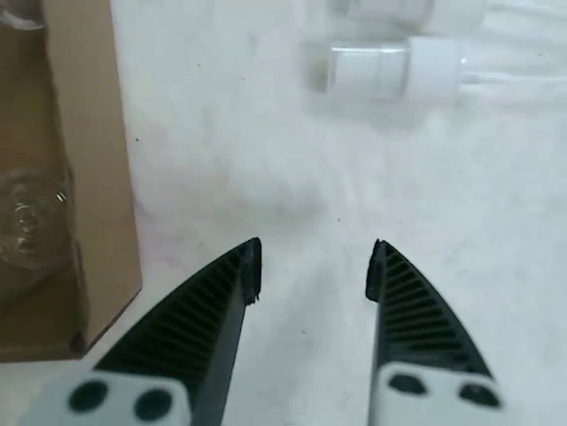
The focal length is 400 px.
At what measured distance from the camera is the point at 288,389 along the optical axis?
0.527ft

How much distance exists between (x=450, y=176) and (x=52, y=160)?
0.14m

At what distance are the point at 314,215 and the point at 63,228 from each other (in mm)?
91

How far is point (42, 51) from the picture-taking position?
13.5cm

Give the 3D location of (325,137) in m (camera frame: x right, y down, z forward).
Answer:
(0.012, -0.028, 0.145)

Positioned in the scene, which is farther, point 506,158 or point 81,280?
point 506,158

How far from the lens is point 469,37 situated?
14.0 cm

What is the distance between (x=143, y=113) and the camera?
142 millimetres

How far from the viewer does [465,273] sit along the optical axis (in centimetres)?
15.5

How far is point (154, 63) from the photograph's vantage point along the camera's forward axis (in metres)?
0.14

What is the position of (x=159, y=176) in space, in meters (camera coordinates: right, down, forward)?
(-0.049, -0.014, 0.146)

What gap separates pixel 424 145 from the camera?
0.15 metres

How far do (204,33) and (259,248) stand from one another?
0.08 m

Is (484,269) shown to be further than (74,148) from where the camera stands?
Yes

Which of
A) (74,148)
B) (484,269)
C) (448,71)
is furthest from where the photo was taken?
(484,269)

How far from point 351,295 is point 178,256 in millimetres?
68

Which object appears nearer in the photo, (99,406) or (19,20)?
(99,406)

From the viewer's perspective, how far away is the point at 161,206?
0.15 meters

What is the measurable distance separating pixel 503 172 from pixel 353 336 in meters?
0.08

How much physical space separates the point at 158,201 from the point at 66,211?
1.26 inches

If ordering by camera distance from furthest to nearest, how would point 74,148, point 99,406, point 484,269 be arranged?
point 484,269
point 74,148
point 99,406

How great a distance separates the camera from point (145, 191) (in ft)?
0.48

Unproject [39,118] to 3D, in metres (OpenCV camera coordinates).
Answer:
(-0.088, -0.033, 0.139)
